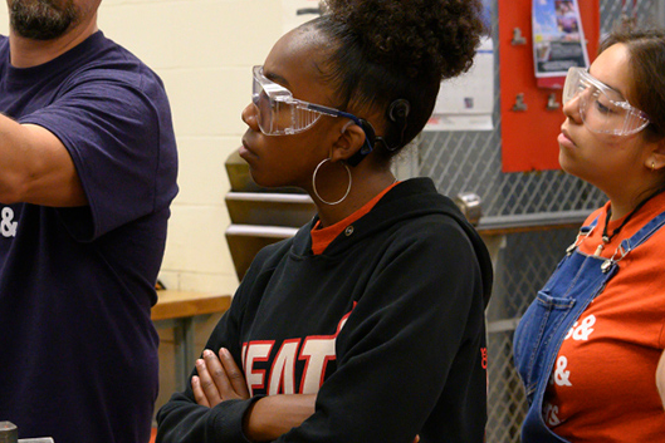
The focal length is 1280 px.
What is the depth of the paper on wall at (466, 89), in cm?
362.1
